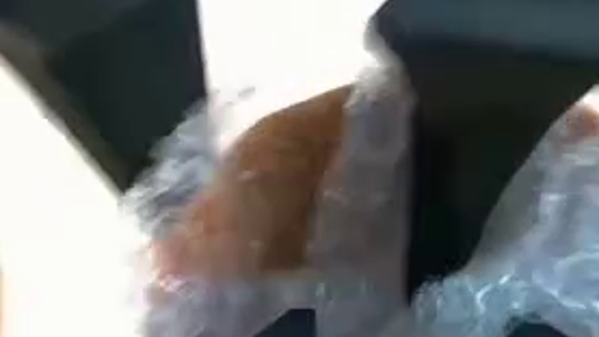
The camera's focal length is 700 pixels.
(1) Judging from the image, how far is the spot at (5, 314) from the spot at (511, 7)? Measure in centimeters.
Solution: 14.1 cm
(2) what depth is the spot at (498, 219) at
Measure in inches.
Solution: 4.1 in
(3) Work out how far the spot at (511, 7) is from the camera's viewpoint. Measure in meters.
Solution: 0.069 m
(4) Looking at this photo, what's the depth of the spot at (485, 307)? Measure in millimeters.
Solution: 100 mm
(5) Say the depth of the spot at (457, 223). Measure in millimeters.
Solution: 96 mm
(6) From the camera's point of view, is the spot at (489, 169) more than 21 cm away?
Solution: No
